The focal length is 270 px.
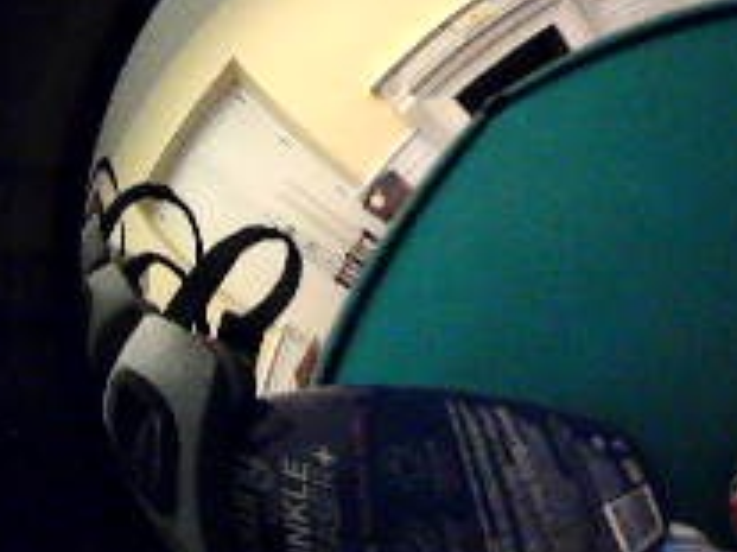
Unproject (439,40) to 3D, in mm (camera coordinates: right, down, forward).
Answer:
(307, -1731, 1561)

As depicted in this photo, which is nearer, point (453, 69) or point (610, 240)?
point (610, 240)

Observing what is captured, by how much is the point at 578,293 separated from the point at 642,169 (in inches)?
6.21

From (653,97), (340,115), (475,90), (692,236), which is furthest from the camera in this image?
(340,115)

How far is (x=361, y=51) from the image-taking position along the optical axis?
188.8 cm

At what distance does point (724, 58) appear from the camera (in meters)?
0.05

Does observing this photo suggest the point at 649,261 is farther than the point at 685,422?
Yes

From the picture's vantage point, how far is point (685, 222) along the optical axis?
0.10 metres

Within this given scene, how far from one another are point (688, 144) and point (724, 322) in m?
0.20

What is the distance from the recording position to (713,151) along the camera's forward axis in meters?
0.08

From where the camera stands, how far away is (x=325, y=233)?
2.59m

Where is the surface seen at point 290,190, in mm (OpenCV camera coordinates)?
(-755, -730, 2529)

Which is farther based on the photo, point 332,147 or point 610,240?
point 332,147

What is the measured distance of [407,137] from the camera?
214.9 centimetres

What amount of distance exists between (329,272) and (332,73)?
172.0 centimetres

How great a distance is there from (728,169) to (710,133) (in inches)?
2.49

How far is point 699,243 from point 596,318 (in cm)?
10.3

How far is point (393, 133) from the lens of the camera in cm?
218.3

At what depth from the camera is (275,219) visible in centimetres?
257.0

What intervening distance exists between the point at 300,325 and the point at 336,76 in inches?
84.49

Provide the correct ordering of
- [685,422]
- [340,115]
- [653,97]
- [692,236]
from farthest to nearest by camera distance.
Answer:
[340,115] > [653,97] > [692,236] > [685,422]

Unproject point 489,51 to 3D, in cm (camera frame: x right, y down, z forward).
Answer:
(67.3, -165.2, 145.0)

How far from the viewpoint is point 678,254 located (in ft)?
0.33
